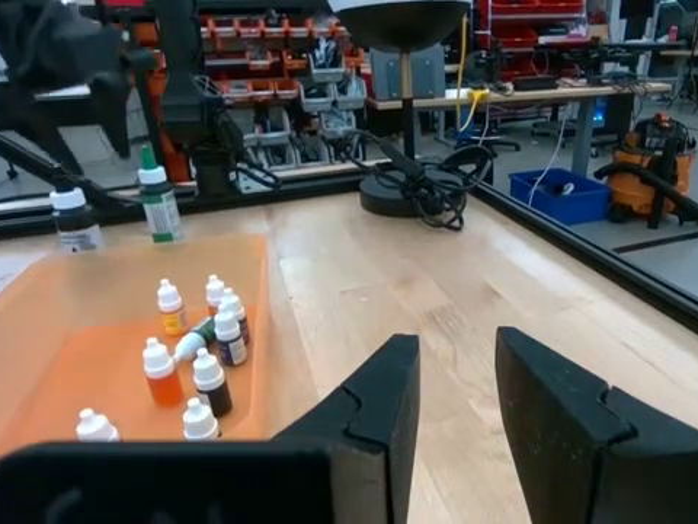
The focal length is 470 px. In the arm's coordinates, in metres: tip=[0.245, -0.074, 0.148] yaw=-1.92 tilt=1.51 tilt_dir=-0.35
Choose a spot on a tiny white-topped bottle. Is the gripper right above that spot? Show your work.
Tiny white-topped bottle: at (98, 430)
Going straight down, the gripper lands: below the picture
Error right in the picture ~ -0.180 m
Error up in the picture ~ 0.093 m
Picture right, in the arm's axes = (cos(yaw), sin(yaw)) = (cos(-1.92), sin(-1.92)) = (-0.342, -0.940)
Picture up, in the arm's axes = (-sin(yaw), cos(yaw)) = (0.940, -0.342)
Move = error right * picture right + error up * picture up = -0.180 * (-0.342, -0.940) + 0.093 * (0.940, -0.342) = (0.149, 0.137) m
New position = tip + move = (0.245, -0.074) + (0.149, 0.137) = (0.394, 0.063) m
Distance to move = sqrt(0.149**2 + 0.137**2) = 0.202 m
Lined up (within 0.02 m)? 0.202 >= 0.02, so no
